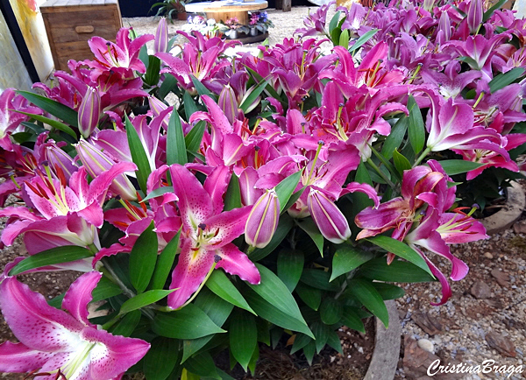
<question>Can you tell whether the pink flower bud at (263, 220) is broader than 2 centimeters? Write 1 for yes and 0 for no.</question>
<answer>1</answer>
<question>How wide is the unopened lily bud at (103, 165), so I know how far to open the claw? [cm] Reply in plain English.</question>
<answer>Just about 3.3 centimeters.</answer>
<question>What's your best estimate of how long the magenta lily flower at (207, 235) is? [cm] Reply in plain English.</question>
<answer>It's about 17.1 centimeters long.</answer>
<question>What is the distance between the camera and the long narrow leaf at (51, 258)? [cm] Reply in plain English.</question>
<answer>That's 58.5 centimeters.</answer>
